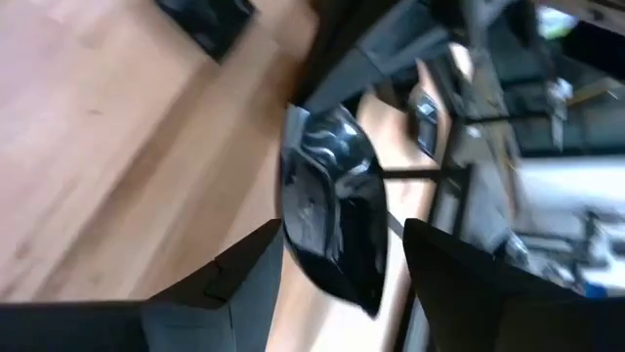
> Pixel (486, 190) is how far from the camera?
About 292 millimetres.
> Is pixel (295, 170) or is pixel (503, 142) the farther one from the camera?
Pixel (503, 142).
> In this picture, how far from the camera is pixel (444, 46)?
About 143 millimetres.
